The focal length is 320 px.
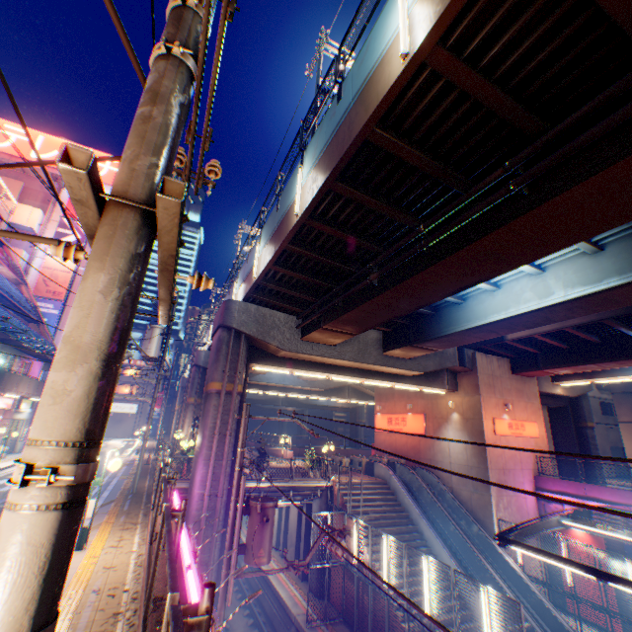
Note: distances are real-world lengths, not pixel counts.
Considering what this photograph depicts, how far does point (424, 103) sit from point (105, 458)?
3242cm

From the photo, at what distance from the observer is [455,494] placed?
21.6 meters

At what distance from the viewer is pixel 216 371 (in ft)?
50.8

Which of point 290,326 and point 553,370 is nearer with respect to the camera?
point 290,326

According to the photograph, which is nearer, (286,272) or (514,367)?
(286,272)

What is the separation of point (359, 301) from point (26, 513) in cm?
1165

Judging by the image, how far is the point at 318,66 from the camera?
1352cm

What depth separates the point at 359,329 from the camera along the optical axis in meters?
15.1

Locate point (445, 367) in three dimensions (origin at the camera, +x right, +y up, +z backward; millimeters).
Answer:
(8726, -3484, -21234)

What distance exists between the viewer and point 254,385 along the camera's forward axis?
3083cm

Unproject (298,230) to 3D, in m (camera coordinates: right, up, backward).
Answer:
(-0.60, 2.96, -10.97)

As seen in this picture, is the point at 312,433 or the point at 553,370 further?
the point at 553,370

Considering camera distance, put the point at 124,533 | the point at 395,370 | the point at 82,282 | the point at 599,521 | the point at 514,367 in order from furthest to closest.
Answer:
the point at 514,367 → the point at 395,370 → the point at 599,521 → the point at 124,533 → the point at 82,282

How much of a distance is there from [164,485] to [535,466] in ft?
83.1

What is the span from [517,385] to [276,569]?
21.4m

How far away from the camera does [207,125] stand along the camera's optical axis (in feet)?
6.27

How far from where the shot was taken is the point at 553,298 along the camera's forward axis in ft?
36.0

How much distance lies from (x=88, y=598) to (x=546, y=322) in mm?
16018

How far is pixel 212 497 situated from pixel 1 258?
24.3 m

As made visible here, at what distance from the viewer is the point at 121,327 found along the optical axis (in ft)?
3.85

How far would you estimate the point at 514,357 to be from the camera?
23.2 meters

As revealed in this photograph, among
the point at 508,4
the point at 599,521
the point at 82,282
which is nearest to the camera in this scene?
the point at 82,282

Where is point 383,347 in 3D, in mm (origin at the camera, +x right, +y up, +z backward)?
(4147, -1907, -19375)
